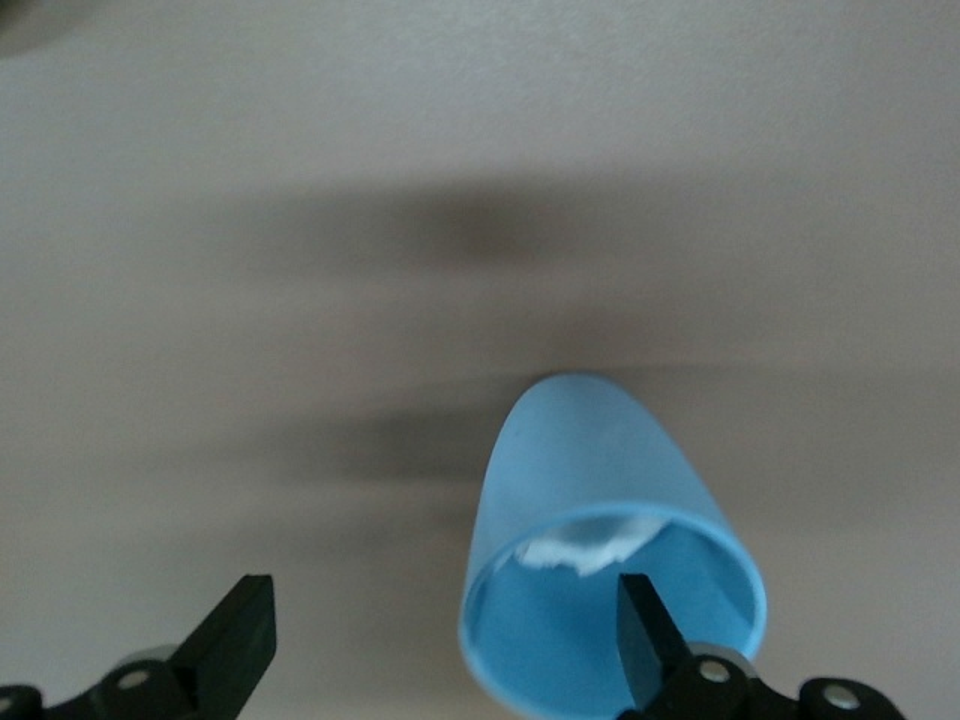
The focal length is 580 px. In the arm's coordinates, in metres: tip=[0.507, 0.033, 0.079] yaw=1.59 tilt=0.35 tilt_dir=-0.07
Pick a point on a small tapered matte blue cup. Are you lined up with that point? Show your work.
Small tapered matte blue cup: pixel (591, 498)
Going straight down, the gripper lands at: (465, 429)
Gap right in the picture: about 0.039 m
Gap up in the picture: about 0.031 m (measured parallel to the ground, though from here the point appears below the landing spot)
Picture right, in the arm's axes = (cos(yaw), sin(yaw)) = (cos(1.59), sin(1.59)) = (-0.019, 1.000)
Picture up, in the arm's axes = (-sin(yaw), cos(yaw)) = (-1.000, -0.019)
Move = gap right * picture right + gap up * picture up = 0.039 * (-0.019, 1.000) + 0.031 * (-1.000, -0.019) = (-0.032, 0.038) m
New position = tip + move = (0.507, 0.033) + (-0.032, 0.038) = (0.475, 0.071) m
Length of the move = sqrt((-0.032)^2 + 0.038^2) = 0.050 m
Lined up (within 0.02 m)? 0.050 >= 0.02, so no
